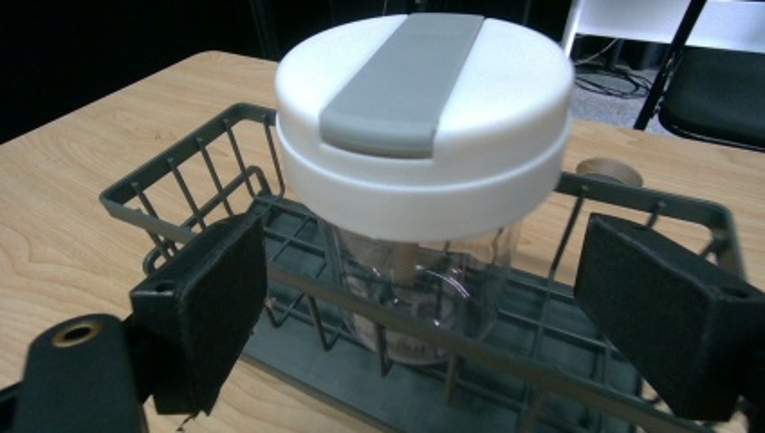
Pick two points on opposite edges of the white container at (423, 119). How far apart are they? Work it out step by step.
True span ~ 7.0 cm
Edges: (279, 97), (542, 201)
Span in the image = sqrt((542 - 279)**2 + (201 - 97)**2) = 283 px
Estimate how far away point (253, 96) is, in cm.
45.4
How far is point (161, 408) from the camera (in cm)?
6.6
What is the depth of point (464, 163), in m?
0.082
